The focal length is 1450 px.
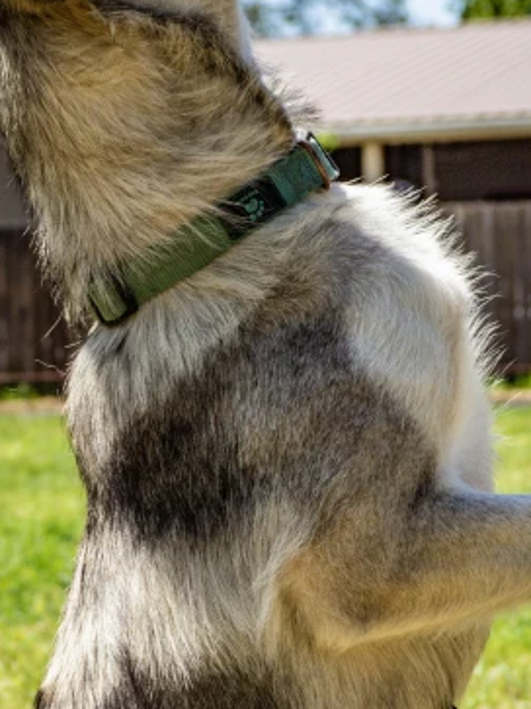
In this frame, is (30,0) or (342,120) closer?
(30,0)

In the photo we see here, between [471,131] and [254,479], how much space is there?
21326mm

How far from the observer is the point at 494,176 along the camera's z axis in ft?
82.1

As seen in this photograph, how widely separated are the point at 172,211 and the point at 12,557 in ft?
18.6

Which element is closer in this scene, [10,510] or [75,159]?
[75,159]

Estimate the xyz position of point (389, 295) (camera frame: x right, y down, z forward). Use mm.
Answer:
(227, -107, 2680)

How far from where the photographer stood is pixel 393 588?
2499 millimetres

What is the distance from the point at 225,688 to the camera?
2.55 meters

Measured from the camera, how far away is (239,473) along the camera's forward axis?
260cm

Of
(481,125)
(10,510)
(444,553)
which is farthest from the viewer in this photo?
(481,125)

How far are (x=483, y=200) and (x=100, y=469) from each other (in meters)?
22.9

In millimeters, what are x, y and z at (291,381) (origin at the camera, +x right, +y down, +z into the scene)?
(47, 49, 2605)

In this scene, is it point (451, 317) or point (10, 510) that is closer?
point (451, 317)

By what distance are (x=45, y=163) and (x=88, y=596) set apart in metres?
0.89

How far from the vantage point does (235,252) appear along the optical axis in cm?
277

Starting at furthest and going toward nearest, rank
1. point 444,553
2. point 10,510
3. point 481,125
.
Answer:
1. point 481,125
2. point 10,510
3. point 444,553

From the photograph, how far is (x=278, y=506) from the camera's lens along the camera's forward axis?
8.42ft

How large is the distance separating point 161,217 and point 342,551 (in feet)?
2.50

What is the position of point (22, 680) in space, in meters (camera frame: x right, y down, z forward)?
(-1.03, 1.38, 6.08)

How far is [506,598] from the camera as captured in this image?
256 cm

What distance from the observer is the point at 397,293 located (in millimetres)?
2689

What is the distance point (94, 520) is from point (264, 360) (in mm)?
454

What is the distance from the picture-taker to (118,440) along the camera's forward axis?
2.69 meters
